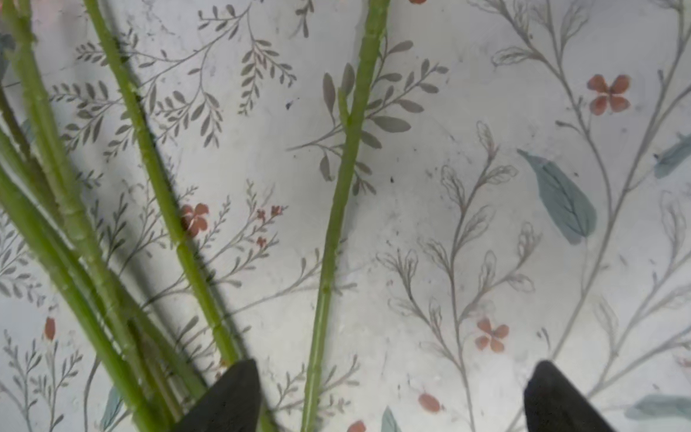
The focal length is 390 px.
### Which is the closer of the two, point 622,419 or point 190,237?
Point 622,419, it seems.

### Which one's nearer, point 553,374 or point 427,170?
Point 553,374, I think.

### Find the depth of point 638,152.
It's roughly 117 mm from the lens.

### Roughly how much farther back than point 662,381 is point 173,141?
Something like 55 mm.

